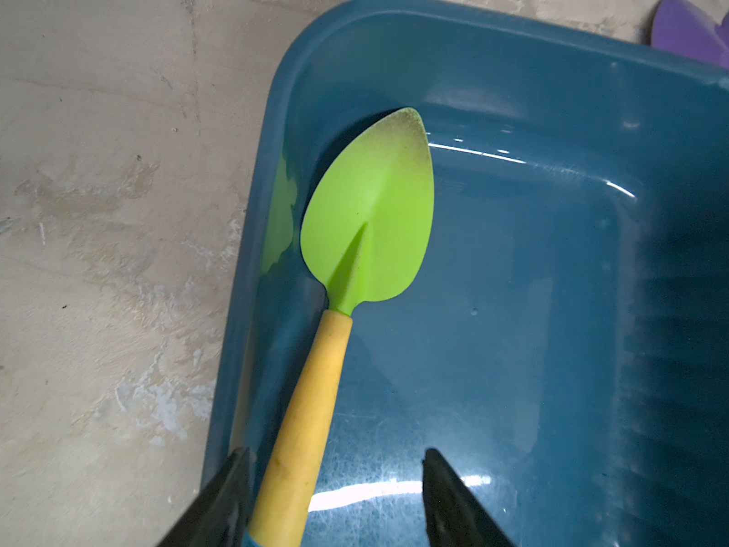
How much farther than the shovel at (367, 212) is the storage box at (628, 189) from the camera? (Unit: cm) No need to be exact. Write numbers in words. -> Four centimetres.
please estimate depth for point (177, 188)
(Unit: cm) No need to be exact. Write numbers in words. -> Seventeen centimetres.
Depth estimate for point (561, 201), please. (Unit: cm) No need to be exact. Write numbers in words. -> Twenty centimetres.
